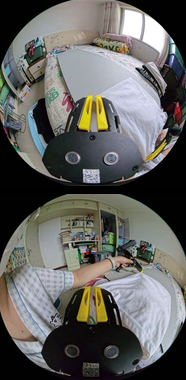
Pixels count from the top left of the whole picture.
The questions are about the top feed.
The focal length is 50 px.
Is the surface at <64, 50> further away from the camera than the white short sleeve at <135, 110>? Write 1 for yes and 0 for no. 1
Of the grey board at <85, 71> and the surface at <97, 50>, which one is farther from the camera? the surface at <97, 50>
What's the z-distance of the surface at <102, 75> from the camera? Give it in centimeters. around 41.1 cm
How long would a straight line from the surface at <76, 51> to the surface at <54, 61> be? Give it in centimeters. around 51.8 cm
Find the depth of the surface at <54, 61>. Give it in centimeters. around 71.1 cm
how far the white short sleeve at <135, 110> from the surface at <51, 123>
Give it in centimeters. around 47.0 cm
